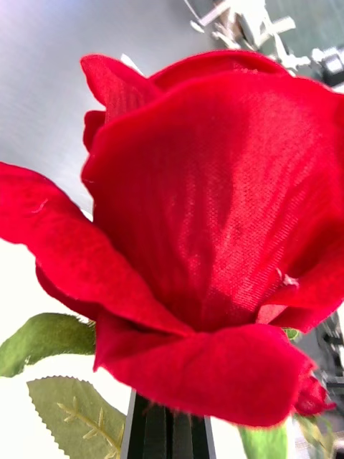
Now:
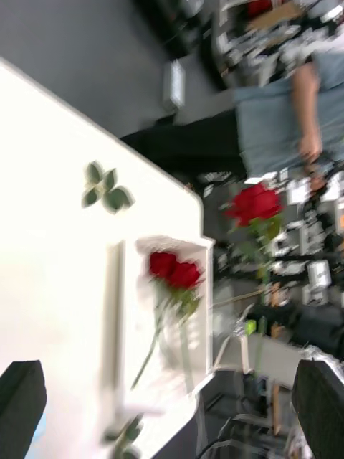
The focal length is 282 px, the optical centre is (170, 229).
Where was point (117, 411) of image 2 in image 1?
out of view
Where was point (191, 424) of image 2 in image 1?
out of view
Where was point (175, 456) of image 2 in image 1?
out of view
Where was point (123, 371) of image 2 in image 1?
out of view
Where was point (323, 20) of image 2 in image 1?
out of view
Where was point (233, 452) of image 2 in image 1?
out of view
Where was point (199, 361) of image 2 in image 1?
out of view
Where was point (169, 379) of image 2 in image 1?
out of view
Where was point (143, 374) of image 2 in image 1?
out of view
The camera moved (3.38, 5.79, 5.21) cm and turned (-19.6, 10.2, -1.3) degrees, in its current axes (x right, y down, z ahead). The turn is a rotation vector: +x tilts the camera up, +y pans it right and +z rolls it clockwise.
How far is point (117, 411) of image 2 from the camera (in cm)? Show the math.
Same point in image 1: out of view, so can't triangulate
Depth by eye ≈ 57.5 cm
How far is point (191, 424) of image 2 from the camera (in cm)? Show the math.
Same point in image 1: out of view, so can't triangulate
Depth by eye ≈ 244.2 cm
